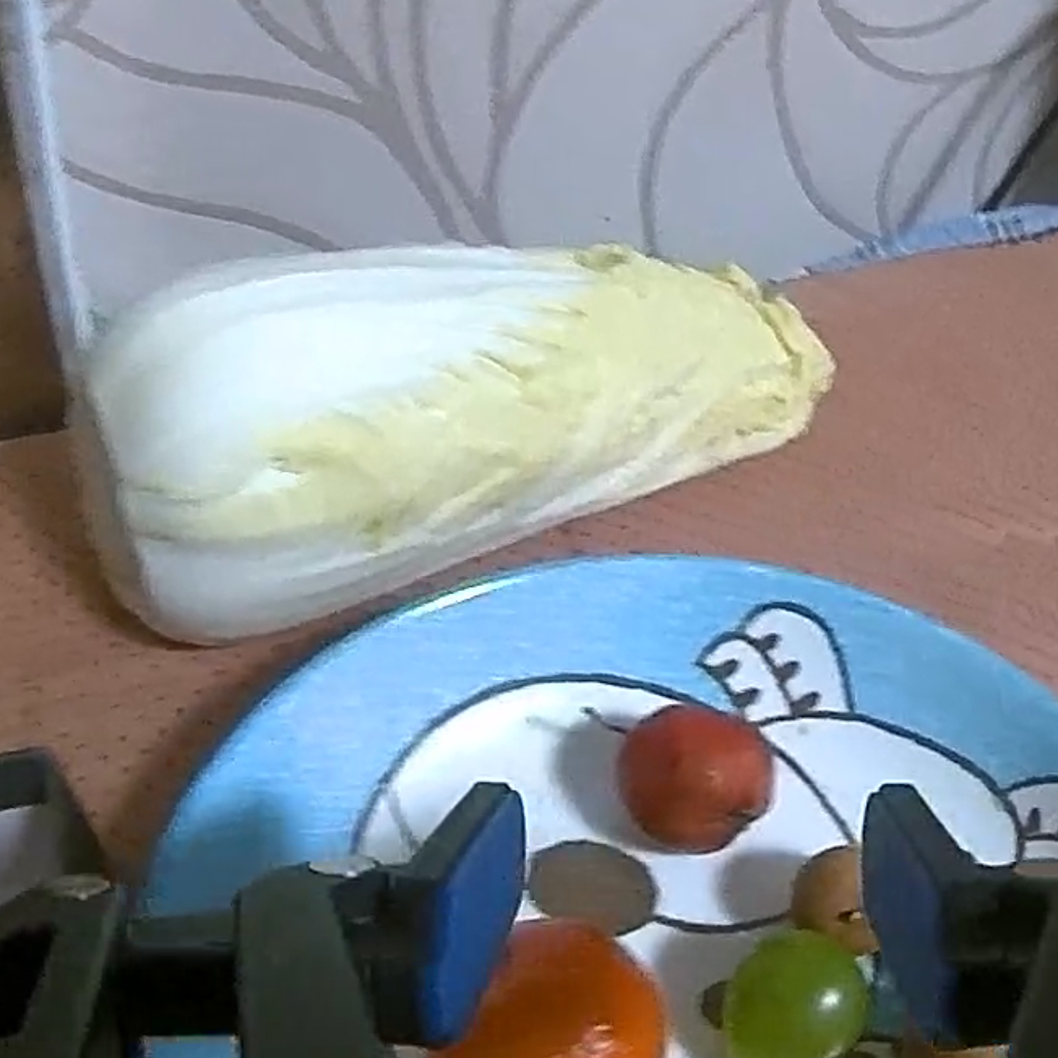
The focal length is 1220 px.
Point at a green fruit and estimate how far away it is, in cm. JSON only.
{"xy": [800, 995], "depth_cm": 20.2}
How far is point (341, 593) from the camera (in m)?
0.256
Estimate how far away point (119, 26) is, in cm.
33.5
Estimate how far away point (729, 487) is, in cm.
32.8
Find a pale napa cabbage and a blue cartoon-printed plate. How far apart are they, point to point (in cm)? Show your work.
Pale napa cabbage: at (296, 438), depth ≈ 23.2 cm
Blue cartoon-printed plate: at (521, 679), depth ≈ 25.5 cm
Offset in the image plane ≈ 6.5 cm
Depth offset = 25.5 − 23.2 = 2.3 cm
Straight-line distance = √(offset in the image plane² + depth offset²) = √(6.5² + 2.3²) = 6.9 cm
